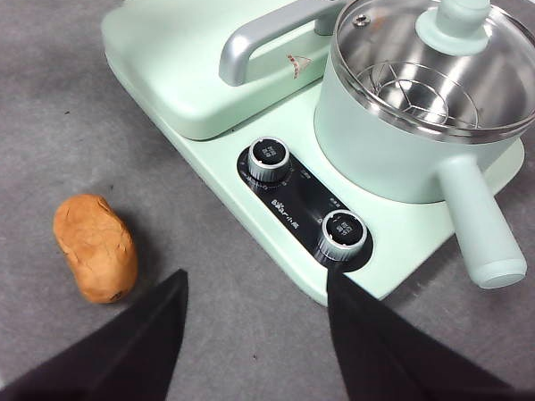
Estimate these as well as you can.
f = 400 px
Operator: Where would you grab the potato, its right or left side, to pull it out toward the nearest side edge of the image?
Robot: left
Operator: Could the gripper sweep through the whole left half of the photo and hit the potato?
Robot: yes
